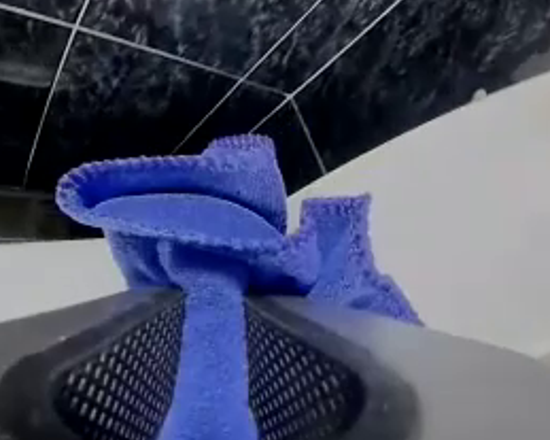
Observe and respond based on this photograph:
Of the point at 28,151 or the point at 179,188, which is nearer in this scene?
the point at 179,188

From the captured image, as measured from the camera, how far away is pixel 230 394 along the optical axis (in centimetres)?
11.5

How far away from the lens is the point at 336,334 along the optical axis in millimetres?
87

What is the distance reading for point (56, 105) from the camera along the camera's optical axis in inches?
13.08

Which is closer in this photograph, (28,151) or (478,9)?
(478,9)

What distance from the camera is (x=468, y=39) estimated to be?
12.07 inches

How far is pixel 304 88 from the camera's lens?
472 millimetres

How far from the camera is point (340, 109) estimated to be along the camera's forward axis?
43.3cm

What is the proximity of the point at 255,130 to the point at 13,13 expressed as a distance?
41.4 cm

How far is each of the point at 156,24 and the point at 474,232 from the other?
1.059ft

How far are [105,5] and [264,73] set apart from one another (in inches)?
9.30

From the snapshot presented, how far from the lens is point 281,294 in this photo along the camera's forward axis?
11.2 centimetres

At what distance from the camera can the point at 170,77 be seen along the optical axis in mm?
359

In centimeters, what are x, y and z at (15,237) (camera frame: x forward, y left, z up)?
(49.0, 46.6, -6.0)

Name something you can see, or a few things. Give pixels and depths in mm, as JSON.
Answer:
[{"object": "cloth", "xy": [209, 232], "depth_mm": 100}]

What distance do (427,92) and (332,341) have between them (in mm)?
359

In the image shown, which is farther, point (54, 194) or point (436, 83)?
point (54, 194)

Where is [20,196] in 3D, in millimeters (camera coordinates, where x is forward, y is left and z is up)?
(505, 480, 17)
